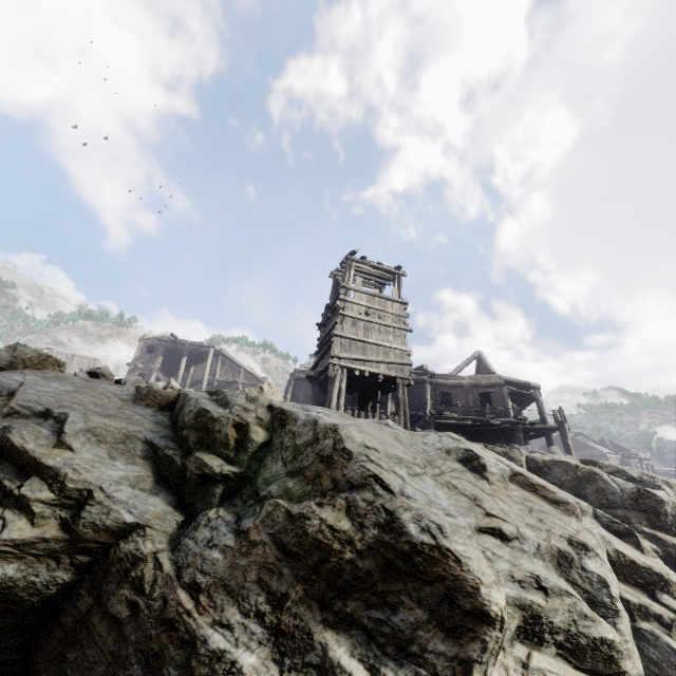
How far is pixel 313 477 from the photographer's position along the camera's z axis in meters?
4.25

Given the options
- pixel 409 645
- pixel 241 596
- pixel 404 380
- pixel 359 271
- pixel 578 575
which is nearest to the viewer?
pixel 409 645

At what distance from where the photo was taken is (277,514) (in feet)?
12.7

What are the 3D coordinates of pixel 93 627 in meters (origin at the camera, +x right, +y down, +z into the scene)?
(-2.72, 3.23, 3.76)

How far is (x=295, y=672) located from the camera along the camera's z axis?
3062mm

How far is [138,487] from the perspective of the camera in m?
4.64

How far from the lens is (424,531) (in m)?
3.35

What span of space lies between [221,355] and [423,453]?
30.3 m

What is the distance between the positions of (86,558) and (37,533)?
1.99 ft

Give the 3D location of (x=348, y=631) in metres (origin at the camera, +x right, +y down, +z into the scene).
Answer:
(0.09, 2.77, 3.20)

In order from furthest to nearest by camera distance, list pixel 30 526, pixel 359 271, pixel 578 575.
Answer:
1. pixel 359 271
2. pixel 578 575
3. pixel 30 526

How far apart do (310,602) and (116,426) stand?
3.90 metres

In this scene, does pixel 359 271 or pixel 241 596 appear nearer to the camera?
pixel 241 596

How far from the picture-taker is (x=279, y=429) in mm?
5156

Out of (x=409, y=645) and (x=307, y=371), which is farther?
(x=307, y=371)

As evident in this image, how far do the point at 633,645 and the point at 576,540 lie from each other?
1295mm

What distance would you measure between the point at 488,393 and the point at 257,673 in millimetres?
21450

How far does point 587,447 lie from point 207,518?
57116 millimetres

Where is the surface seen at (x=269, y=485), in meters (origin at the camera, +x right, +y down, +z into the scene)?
(-0.90, 1.95, 4.46)

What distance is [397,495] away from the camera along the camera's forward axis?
12.2 ft

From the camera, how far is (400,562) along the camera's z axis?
3.30 meters

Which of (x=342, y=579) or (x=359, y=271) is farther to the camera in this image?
(x=359, y=271)

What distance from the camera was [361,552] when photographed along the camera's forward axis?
11.2 feet
